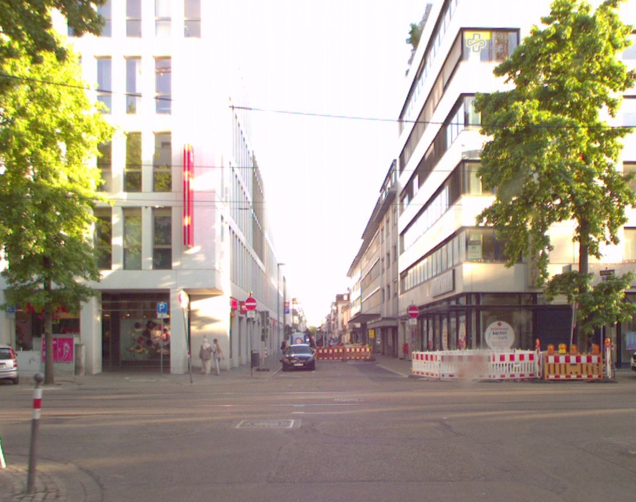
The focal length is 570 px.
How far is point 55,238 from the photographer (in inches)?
852

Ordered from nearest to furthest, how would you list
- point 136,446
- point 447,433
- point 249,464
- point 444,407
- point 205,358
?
1. point 249,464
2. point 136,446
3. point 447,433
4. point 444,407
5. point 205,358

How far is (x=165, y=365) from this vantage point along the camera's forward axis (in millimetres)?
28661

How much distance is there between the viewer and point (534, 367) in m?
21.3

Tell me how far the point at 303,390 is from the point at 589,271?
40.9 ft

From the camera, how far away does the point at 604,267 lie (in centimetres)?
2593

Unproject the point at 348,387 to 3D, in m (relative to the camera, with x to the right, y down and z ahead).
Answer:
(1.03, 4.64, 18.97)

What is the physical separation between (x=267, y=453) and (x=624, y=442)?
5332mm

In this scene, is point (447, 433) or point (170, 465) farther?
point (447, 433)

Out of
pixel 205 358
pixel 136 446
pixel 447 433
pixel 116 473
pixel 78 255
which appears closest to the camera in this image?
pixel 116 473

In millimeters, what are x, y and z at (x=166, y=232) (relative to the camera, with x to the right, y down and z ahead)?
(-6922, -710, 26608)

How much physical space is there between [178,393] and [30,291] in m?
7.51

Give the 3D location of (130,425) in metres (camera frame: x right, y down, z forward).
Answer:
(-3.58, 3.31, 10.56)

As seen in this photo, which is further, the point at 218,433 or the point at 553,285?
the point at 553,285

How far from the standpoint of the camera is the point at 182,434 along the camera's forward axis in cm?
922

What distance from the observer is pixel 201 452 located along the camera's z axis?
774cm

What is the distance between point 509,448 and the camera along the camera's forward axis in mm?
7661

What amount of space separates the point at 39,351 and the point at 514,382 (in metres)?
20.2

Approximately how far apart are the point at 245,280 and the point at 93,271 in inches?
560

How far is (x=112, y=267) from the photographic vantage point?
28.5m

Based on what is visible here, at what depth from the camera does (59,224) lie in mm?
20984

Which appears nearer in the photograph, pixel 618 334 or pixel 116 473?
pixel 116 473

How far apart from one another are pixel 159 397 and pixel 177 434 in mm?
6977
